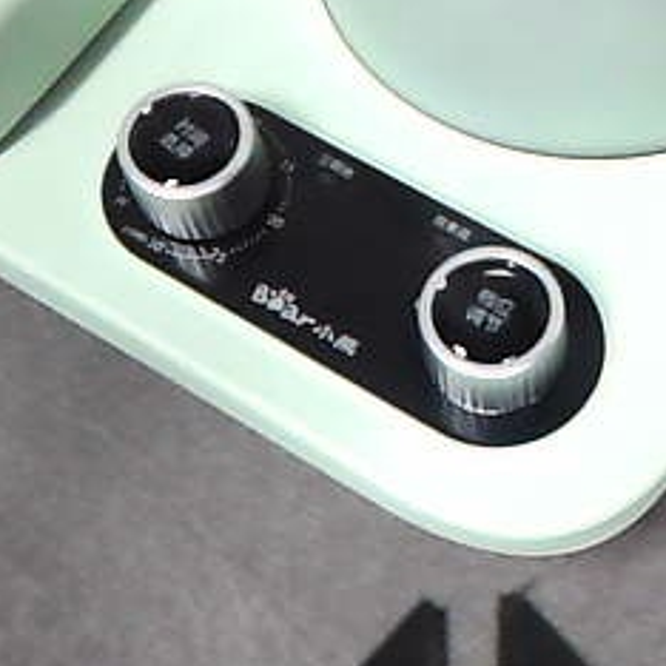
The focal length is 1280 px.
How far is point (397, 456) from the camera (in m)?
0.288
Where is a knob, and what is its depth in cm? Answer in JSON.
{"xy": [490, 308], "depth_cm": 28.2}
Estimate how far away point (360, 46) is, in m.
0.327
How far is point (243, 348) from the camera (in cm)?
30.1
